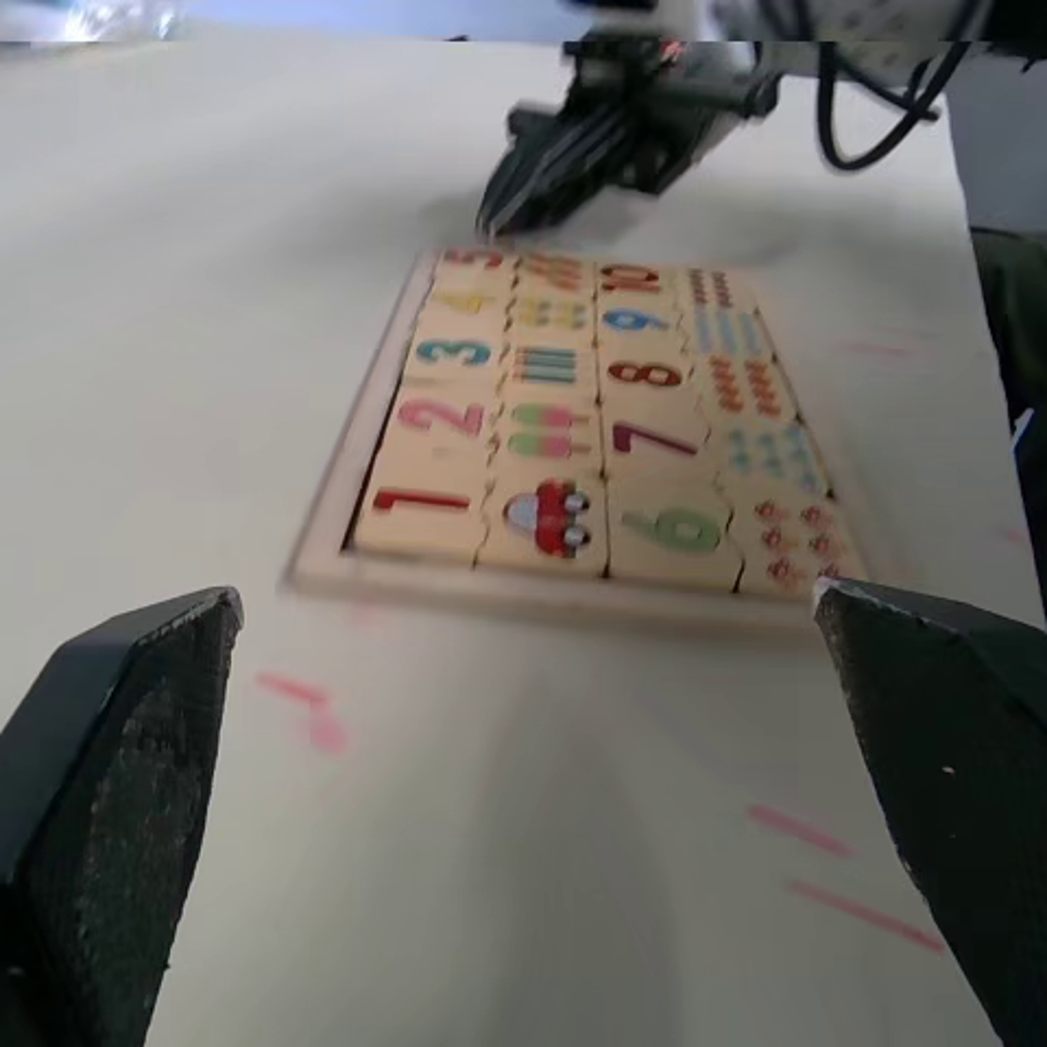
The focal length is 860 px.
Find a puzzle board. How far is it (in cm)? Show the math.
Location: (576, 441)
Edge pixels: (354, 415), (823, 462)
Apparent size = √((823 − 354)² + (462 − 415)²) = 471 px
Real size ≈ 12.3 cm
Depth = focal length × real size ÷ apparent size = 860 × 12.3 ÷ 471 = 22.5 cm
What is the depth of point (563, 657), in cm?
16.5
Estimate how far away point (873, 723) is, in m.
0.090
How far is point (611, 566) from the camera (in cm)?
18.3
